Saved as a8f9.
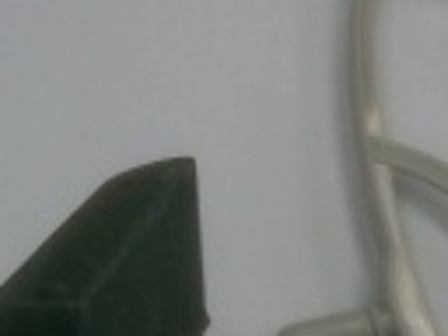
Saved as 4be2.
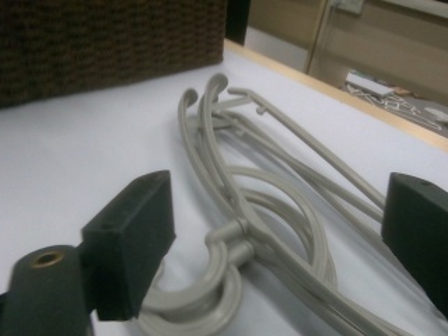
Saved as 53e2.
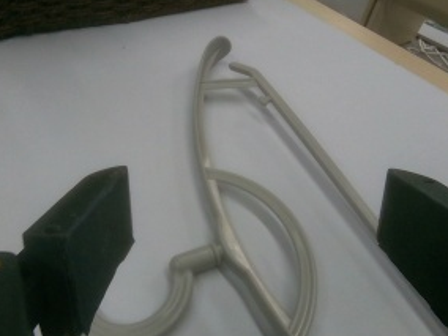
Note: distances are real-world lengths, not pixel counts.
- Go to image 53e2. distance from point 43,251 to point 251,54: 349 mm
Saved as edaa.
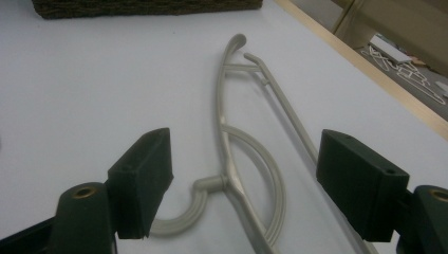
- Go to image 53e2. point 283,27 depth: 434 mm
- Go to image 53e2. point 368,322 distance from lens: 188 mm
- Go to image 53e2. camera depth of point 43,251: 65 mm
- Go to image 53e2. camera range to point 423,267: 81 mm
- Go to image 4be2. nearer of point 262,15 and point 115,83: point 115,83
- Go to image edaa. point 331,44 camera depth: 469 mm
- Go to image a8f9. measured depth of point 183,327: 97 mm
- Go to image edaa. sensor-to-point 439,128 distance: 362 mm
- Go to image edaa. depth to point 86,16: 329 mm
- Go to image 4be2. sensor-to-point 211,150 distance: 271 mm
